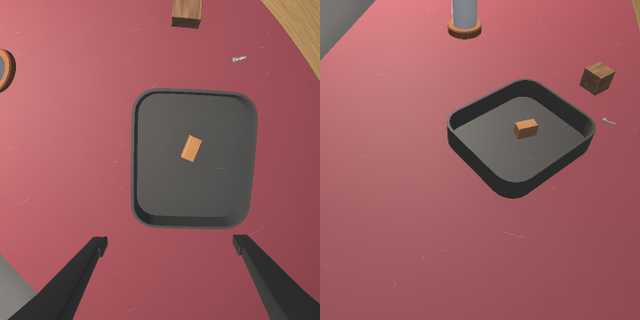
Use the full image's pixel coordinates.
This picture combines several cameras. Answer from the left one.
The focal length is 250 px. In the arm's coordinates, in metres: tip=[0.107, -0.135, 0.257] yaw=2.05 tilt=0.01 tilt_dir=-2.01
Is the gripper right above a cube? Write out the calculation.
Cube: at (187, 13)
Going straight down, the gripper lands at: (169, 156)
Error right in the image ≈ 0.033 m
Error up in the image ≈ 0.231 m
Image right, in the arm's axes = (cos(yaw), sin(yaw)) = (cos(2.05), sin(2.05)) = (-0.461, 0.887)
Image up, in the arm's axes = (-sin(yaw), cos(yaw)) = (-0.887, -0.461)
Move = error right × image right + error up × image up = 0.033 × (-0.461, 0.887) + 0.231 × (-0.887, -0.461) = (-0.220, -0.077) m
Target = tip + move = (0.107, -0.135) + (-0.220, -0.077) = (-0.113, -0.212) m
Length of the move = √((-0.220)² + (-0.077)²) = 0.233 m
Lined up (within 0.02 m)? 0.233 ≥ 0.02, so no
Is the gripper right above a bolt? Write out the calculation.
Bolt: at (236, 60)
Going straight down, the gripper lands at: (169, 156)
Error right in the image ≈ 0.117 m
Error up in the image ≈ 0.163 m
Image right, in the arm's axes = (cos(yaw), sin(yaw)) = (cos(2.05), sin(2.05)) = (-0.461, 0.887)
Image up, in the arm's axes = (-sin(yaw), cos(yaw)) = (-0.887, -0.461)
Move = error right × image right + error up × image up = 0.117 × (-0.461, 0.887) + 0.163 × (-0.887, -0.461) = (-0.199, 0.029) m
Target = tip + move = (0.107, -0.135) + (-0.199, 0.029) = (-0.092, -0.106) m
Length of the move = √((-0.199)² + 0.029²) = 0.201 m
Lined up (within 0.02 m)? 0.201 ≥ 0.02, so no
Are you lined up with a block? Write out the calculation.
Block: at (191, 148)
Going straight down, the gripper lands at: (169, 156)
Error right in the image ≈ 0.035 m
Error up in the image ≈ 0.017 m
Image right, in the arm's axes = (cos(yaw), sin(yaw)) = (cos(2.05), sin(2.05)) = (-0.461, 0.887)
Image up, in the arm's axes = (-sin(yaw), cos(yaw)) = (-0.887, -0.461)
Move = error right × image right + error up × image up = 0.035 × (-0.461, 0.887) + 0.017 × (-0.887, -0.461) = (-0.031, 0.023) m
Target = tip + move = (0.107, -0.135) + (-0.031, 0.023) = (0.076, -0.112) m
Length of the move = √((-0.031)² + 0.023²) = 0.039 m
Lined up (within 0.02 m)? 0.039 ≥ 0.02, so no
